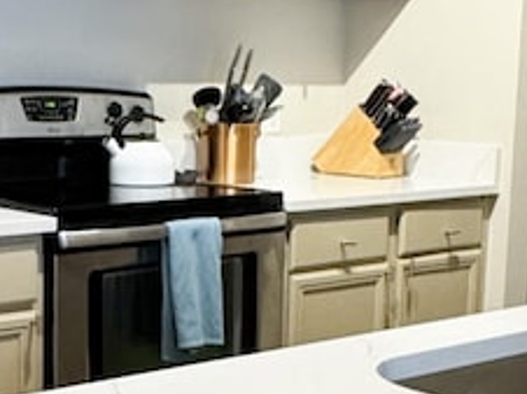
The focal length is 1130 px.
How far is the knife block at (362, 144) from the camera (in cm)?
361.9
